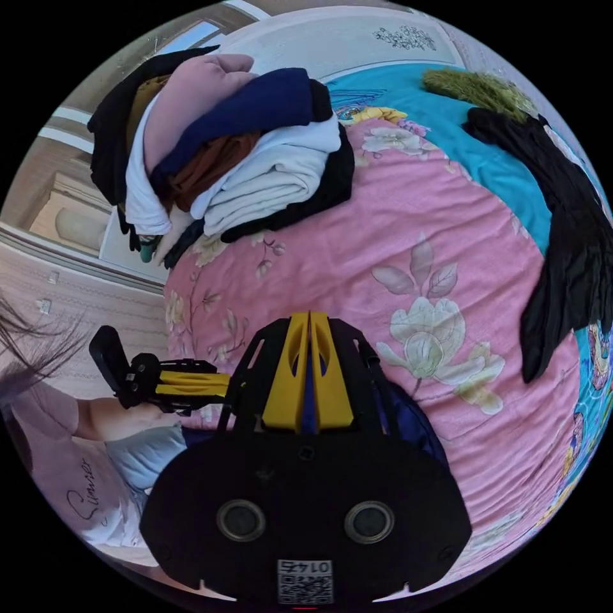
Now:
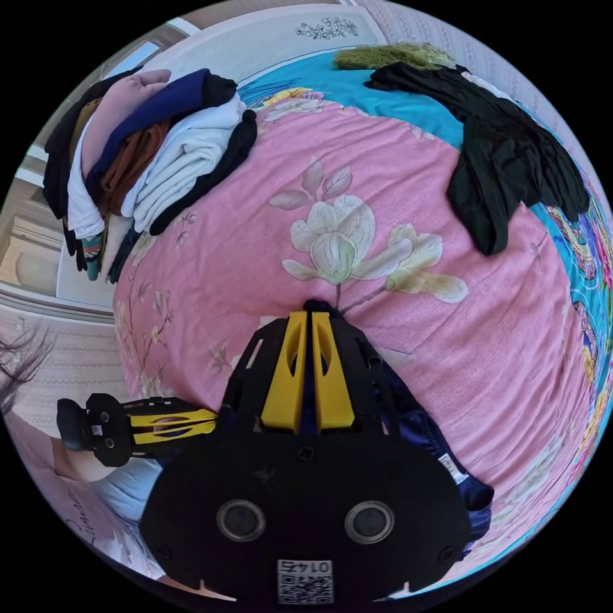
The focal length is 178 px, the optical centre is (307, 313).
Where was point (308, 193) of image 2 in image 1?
[414, 281]
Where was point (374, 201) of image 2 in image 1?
[469, 313]
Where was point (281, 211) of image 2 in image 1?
[385, 291]
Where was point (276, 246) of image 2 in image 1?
[375, 327]
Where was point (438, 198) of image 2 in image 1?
[515, 321]
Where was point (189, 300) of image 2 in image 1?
hidden
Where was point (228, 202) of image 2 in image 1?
[326, 250]
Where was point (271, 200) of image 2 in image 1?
[375, 270]
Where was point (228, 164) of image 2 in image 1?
[327, 201]
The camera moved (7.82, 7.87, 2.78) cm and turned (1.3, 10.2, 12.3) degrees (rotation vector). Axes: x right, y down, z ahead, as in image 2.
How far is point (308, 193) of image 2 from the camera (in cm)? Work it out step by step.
Same point in image 1: (414, 281)
Lens distortion: too large to triangulate
Estimated depth ~ 17.4 cm
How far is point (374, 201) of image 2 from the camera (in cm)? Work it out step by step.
Same point in image 1: (469, 313)
Lens distortion: too large to triangulate
Estimated depth ~ 14.9 cm
